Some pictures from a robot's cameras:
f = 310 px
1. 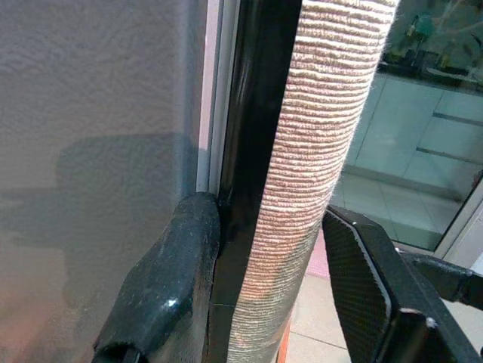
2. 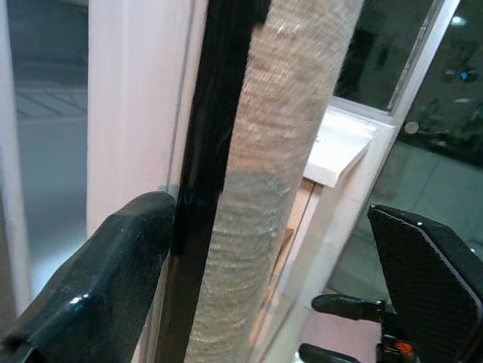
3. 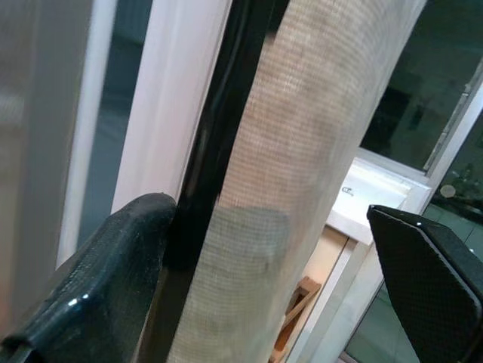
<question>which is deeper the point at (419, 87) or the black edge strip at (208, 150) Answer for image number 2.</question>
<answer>The point at (419, 87).</answer>
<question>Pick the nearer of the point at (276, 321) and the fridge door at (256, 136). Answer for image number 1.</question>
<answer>The fridge door at (256, 136).</answer>
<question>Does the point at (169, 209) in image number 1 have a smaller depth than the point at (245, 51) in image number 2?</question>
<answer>No.</answer>
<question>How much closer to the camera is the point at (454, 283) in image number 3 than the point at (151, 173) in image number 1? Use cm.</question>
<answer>3 cm.</answer>
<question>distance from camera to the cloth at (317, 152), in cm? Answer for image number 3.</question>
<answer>Roughly 10 cm.</answer>
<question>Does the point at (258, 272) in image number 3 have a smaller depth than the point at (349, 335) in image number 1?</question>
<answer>No.</answer>
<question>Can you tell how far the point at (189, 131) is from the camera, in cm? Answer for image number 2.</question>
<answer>Roughly 8 cm.</answer>
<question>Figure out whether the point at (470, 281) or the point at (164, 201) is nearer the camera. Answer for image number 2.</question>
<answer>The point at (470, 281).</answer>
